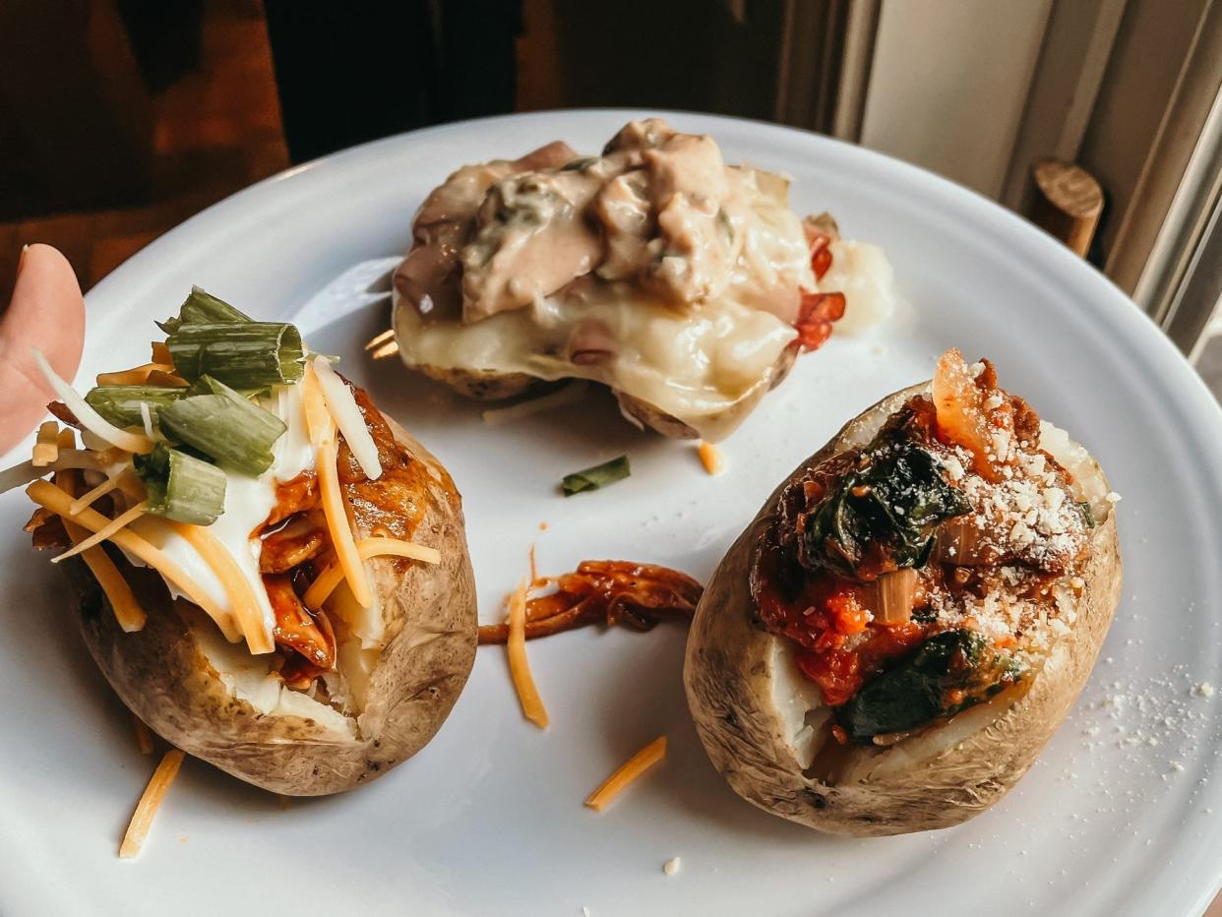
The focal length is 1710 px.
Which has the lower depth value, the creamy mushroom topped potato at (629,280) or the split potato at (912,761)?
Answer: It looks like the split potato is nearer.
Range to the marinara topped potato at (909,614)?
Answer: About 31 centimeters.
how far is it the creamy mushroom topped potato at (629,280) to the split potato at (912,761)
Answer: approx 14 centimeters
